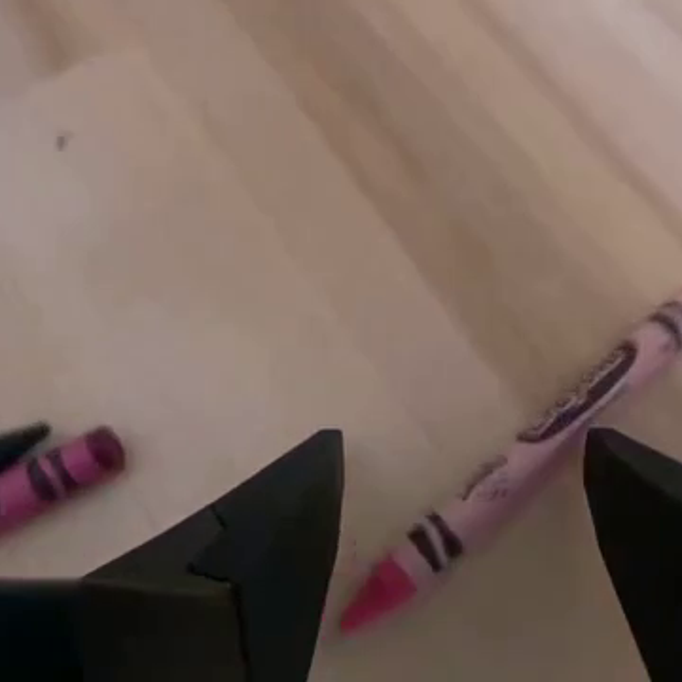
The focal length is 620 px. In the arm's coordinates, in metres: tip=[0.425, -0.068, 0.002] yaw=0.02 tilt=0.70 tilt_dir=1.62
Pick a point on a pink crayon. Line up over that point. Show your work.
Pink crayon: pixel (540, 455)
Spot straight below the gripper: (468, 455)
Offset right in the picture ≈ 0.014 m
Offset up in the picture ≈ 0.001 m
Picture right, in the arm's axes = (cos(yaw), sin(yaw)) = (cos(0.02), sin(0.02)) = (1.000, 0.020)
Picture up, in the arm's axes = (-sin(yaw), cos(yaw)) = (-0.020, 1.000)
Move = offset right × picture right + offset up × picture up = 0.014 × (1.000, 0.020) + 0.001 × (-0.020, 1.000) = (0.014, 0.001) m
Goal = tip + move = (0.425, -0.068) + (0.014, 0.001) = (0.439, -0.067) m
Length of the move = √(0.014² + 0.001²) = 0.014 m
Lined up to begin with (within 0.02 m)? 0.014 < 0.02, so yes
